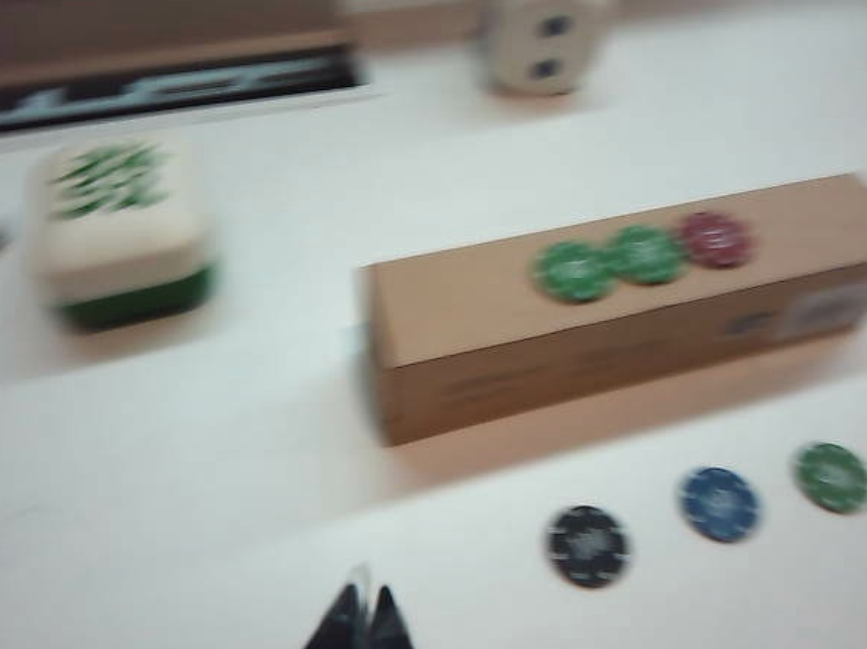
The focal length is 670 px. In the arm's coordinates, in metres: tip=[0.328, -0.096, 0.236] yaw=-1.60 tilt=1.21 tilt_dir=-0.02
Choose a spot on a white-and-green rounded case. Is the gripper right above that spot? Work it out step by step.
White-and-green rounded case: at (119, 237)
Going straight down, the gripper lands: below the image
Error right in the image ≈ -0.154 m
Error up in the image ≈ 0.230 m
Image right, in the arm's axes = (cos(yaw), sin(yaw)) = (cos(-1.60), sin(-1.60)) = (-0.029, -1.000)
Image up, in the arm's axes = (-sin(yaw), cos(yaw)) = (1.000, -0.029)
Move = error right × image right + error up × image up = -0.154 × (-0.029, -1.000) + 0.230 × (1.000, -0.029) = (0.234, 0.147) m
Target = tip + move = (0.328, -0.096) + (0.234, 0.147) = (0.562, 0.051) m
Length of the move = √(0.234² + 0.147²) = 0.276 m
Lined up (within 0.02 m)? 0.276 ≥ 0.02, so no
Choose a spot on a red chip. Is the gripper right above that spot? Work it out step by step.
Red chip: at (716, 237)
Going straight down, the gripper lands: below the image
Error right in the image ≈ 0.151 m
Error up in the image ≈ 0.236 m
Image right, in the arm's axes = (cos(yaw), sin(yaw)) = (cos(-1.60), sin(-1.60)) = (-0.029, -1.000)
Image up, in the arm's axes = (-sin(yaw), cos(yaw)) = (1.000, -0.029)
Move = error right × image right + error up × image up = 0.151 × (-0.029, -1.000) + 0.236 × (1.000, -0.029) = (0.232, -0.158) m
Target = tip + move = (0.328, -0.096) + (0.232, -0.158) = (0.560, -0.254) m
Length of the move = √(0.232² + (-0.158)²) = 0.281 m
Lined up (within 0.02 m)? 0.281 ≥ 0.02, so no
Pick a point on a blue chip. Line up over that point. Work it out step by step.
Blue chip: at (721, 503)
Going straight down, the gripper lands: below the image
Error right in the image ≈ 0.149 m
Error up in the image ≈ 0.126 m
Image right, in the arm's axes = (cos(yaw), sin(yaw)) = (cos(-1.60), sin(-1.60)) = (-0.029, -1.000)
Image up, in the arm's axes = (-sin(yaw), cos(yaw)) = (1.000, -0.029)
Move = error right × image right + error up × image up = 0.149 × (-0.029, -1.000) + 0.126 × (1.000, -0.029) = (0.122, -0.153) m
Target = tip + move = (0.328, -0.096) + (0.122, -0.153) = (0.450, -0.249) m
Length of the move = √(0.122² + (-0.153)²) = 0.196 m
Lined up before the move (within 0.02 m)? 0.196 ≥ 0.02, so no
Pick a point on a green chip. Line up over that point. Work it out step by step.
Green chip: at (832, 478)
Going straight down, the gripper lands: below the image
Error right in the image ≈ 0.210 m
Error up in the image ≈ 0.142 m
Image right, in the arm's axes = (cos(yaw), sin(yaw)) = (cos(-1.60), sin(-1.60)) = (-0.029, -1.000)
Image up, in the arm's axes = (-sin(yaw), cos(yaw)) = (1.000, -0.029)
Move = error right × image right + error up × image up = 0.210 × (-0.029, -1.000) + 0.142 × (1.000, -0.029) = (0.136, -0.214) m
Target = tip + move = (0.328, -0.096) + (0.136, -0.214) = (0.464, -0.310) m
Length of the move = √(0.136² + (-0.214)²) = 0.254 m
Lined up before the move (within 0.02 m)? 0.254 ≥ 0.02, so no
